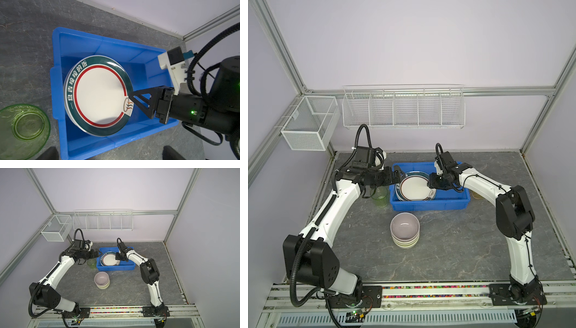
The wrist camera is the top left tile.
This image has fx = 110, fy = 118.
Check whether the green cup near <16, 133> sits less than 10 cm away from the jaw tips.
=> No.
